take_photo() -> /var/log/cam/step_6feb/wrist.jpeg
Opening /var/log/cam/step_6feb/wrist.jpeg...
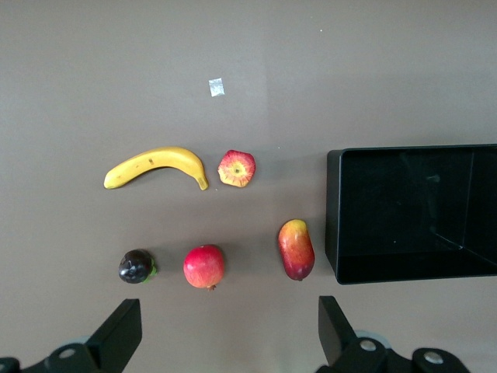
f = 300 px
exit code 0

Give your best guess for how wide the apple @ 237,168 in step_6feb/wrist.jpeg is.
0.062 m
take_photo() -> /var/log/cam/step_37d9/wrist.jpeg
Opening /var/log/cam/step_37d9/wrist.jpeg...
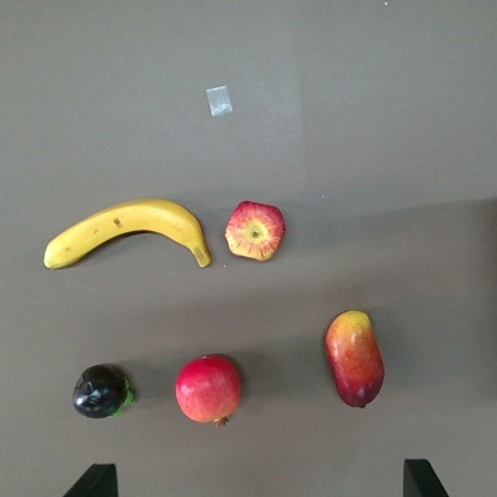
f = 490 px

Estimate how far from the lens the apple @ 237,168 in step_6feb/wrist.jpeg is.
0.521 m
